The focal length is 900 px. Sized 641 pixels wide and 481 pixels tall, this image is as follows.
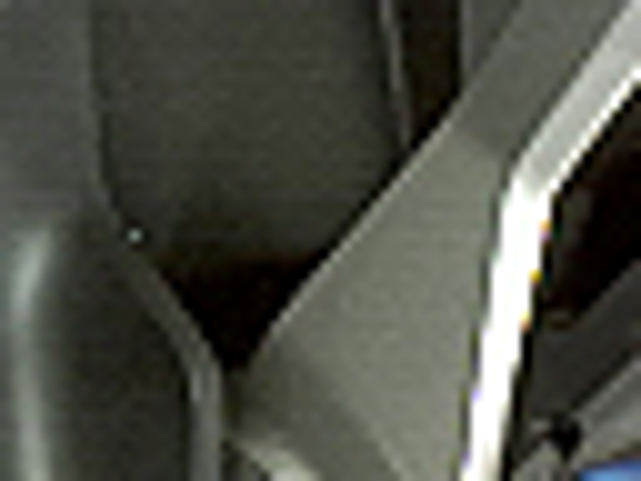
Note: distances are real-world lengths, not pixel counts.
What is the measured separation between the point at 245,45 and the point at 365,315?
162 mm

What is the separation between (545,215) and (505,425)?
0.05 m

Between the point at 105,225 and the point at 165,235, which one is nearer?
the point at 105,225

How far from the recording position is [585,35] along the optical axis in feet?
0.68

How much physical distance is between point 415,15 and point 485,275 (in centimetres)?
21.8

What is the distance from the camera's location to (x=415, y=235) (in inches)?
9.12

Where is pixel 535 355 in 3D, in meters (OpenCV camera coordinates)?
(0.050, 0.028, 0.221)

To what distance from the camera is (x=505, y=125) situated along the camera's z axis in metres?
0.22

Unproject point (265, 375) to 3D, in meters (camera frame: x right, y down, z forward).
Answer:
(-0.016, 0.039, 0.255)

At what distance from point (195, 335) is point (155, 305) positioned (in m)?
0.01

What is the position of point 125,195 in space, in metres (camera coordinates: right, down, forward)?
(-0.069, -0.016, 0.312)

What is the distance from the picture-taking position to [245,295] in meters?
0.35

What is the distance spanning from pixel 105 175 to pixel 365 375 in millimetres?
125

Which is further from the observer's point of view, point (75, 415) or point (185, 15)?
point (185, 15)

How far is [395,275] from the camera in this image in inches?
9.21

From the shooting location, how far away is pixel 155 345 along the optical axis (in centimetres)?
24.1

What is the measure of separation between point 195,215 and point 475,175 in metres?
0.14

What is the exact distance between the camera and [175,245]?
0.33 meters

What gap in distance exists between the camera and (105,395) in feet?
0.81

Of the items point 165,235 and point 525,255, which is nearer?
point 525,255

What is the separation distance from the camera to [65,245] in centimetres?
25.2
